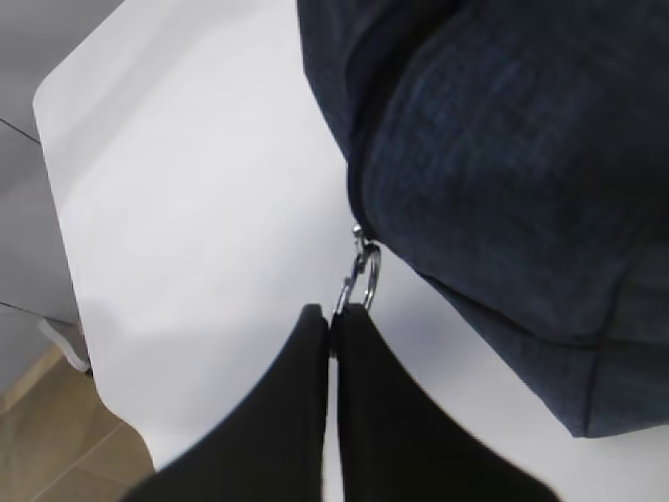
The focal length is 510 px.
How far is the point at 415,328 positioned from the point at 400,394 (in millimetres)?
166

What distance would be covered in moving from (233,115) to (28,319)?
103.8 centimetres

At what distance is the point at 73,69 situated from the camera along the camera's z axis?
0.508m

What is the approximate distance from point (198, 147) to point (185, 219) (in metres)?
0.059

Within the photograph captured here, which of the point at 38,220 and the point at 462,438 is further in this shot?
the point at 38,220

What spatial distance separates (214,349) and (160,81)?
0.252m

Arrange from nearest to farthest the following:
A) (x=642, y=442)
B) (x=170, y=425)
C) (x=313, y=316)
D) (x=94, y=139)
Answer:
(x=313, y=316) → (x=642, y=442) → (x=170, y=425) → (x=94, y=139)

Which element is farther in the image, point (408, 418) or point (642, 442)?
point (642, 442)

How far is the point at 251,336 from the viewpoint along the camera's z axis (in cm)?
29.0

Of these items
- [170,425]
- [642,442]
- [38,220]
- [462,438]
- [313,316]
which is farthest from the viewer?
[38,220]

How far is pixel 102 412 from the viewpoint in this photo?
1.135 meters

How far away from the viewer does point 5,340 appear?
1.178m

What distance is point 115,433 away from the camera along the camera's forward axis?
109.1 centimetres

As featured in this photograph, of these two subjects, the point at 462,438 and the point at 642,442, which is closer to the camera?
the point at 462,438

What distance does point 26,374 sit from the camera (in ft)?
4.297

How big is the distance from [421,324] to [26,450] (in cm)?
132.2

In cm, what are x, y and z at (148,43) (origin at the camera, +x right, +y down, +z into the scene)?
(-17.0, -17.1, 46.8)

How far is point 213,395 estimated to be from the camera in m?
0.287

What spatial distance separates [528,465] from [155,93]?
15.08 inches

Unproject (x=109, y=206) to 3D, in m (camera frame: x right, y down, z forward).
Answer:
(-0.175, -0.020, 0.396)

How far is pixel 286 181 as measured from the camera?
32.0cm

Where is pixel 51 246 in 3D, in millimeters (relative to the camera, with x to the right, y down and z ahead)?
(-574, 28, 1042)

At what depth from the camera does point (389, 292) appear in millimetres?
258
